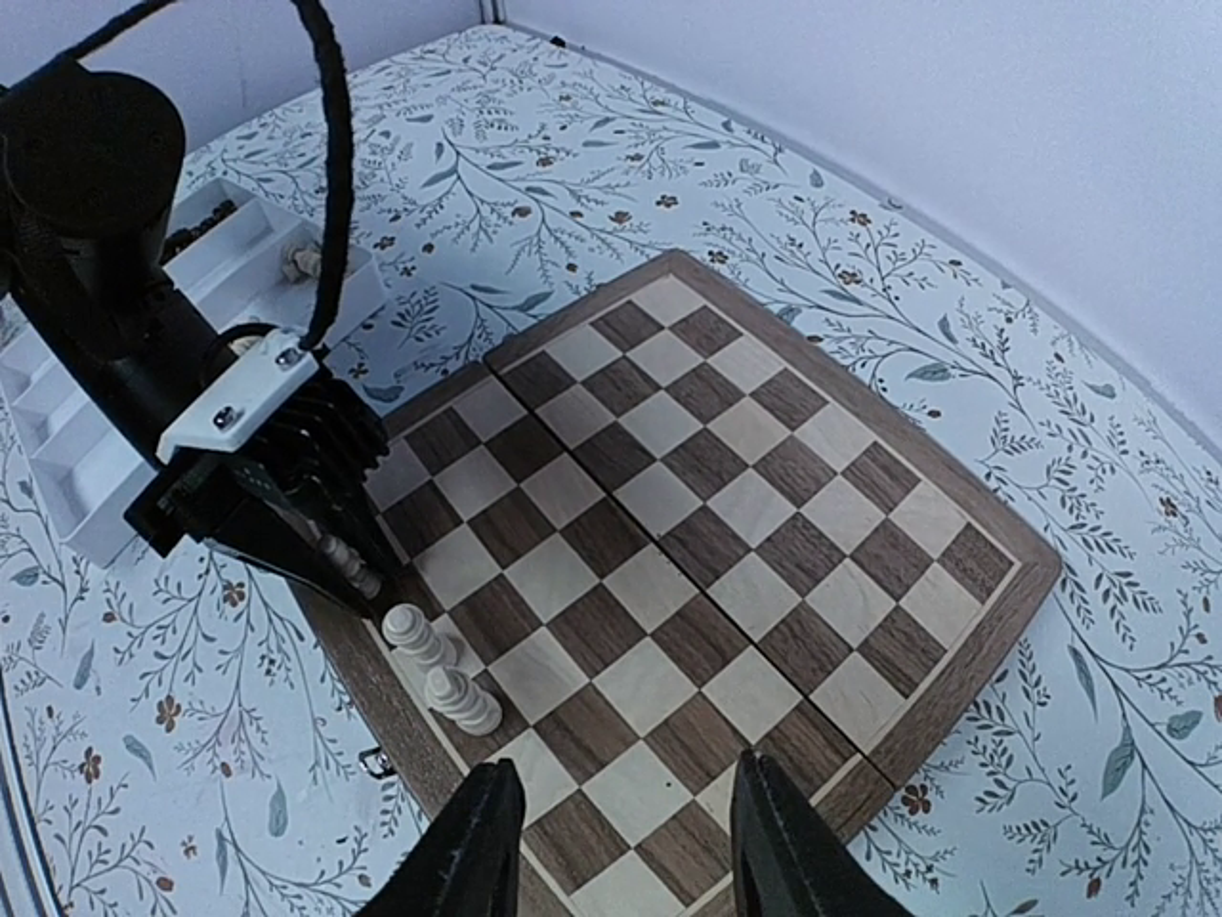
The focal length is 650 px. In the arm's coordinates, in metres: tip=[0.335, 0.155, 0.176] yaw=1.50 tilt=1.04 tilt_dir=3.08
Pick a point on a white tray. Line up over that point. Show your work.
White tray: at (86, 469)
Where the gripper would land: (630, 822)
Error right in the image ≈ -0.361 m
Error up in the image ≈ 0.179 m
Image right, in the arm's axes = (cos(yaw), sin(yaw)) = (cos(1.50), sin(1.50)) = (0.071, 0.997)
Image up, in the arm's axes = (-sin(yaw), cos(yaw)) = (-0.997, 0.071)
Move = error right * image right + error up * image up = -0.361 * (0.071, 0.997) + 0.179 * (-0.997, 0.071) = (-0.204, -0.347) m
Target = tip + move = (0.335, 0.155) + (-0.204, -0.347) = (0.131, -0.192) m
Length of the move = sqrt((-0.204)^2 + (-0.347)^2) = 0.403 m
Lined up before moving (within 0.02 m)? 0.403 >= 0.02, so no
